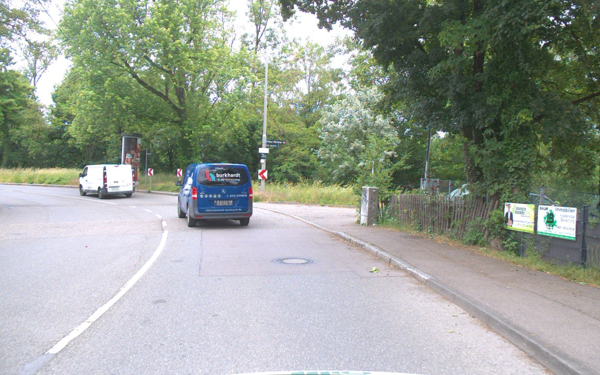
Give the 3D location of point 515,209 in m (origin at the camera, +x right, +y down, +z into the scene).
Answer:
(4.07, 0.46, 9.78)

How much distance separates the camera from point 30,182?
46028 mm

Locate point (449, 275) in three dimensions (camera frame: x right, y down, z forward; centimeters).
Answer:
(204, 122, 711)

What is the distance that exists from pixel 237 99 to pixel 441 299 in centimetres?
2900

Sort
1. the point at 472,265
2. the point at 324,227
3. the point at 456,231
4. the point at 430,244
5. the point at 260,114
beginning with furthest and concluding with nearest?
the point at 260,114
the point at 324,227
the point at 456,231
the point at 430,244
the point at 472,265

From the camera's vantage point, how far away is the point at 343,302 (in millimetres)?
6139

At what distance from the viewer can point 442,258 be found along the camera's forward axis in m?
8.62

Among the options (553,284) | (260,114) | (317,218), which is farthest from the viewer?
(260,114)

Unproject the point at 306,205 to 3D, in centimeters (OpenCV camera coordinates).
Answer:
(7, 97, 2398)

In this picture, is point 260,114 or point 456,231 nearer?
point 456,231

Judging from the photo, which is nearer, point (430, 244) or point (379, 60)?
point (430, 244)

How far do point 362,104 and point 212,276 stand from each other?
24.4 metres

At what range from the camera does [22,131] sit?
6373 cm

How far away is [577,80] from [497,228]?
7191 mm

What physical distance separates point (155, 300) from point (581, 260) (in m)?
6.36

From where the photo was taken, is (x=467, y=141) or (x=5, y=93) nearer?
(x=467, y=141)

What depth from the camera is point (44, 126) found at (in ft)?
181

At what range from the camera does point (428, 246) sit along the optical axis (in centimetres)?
996

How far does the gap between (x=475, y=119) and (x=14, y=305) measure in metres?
9.10

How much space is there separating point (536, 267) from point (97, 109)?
32.5 meters

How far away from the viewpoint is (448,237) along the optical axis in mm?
11222

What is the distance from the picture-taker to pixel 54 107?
207ft

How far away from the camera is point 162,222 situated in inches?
648
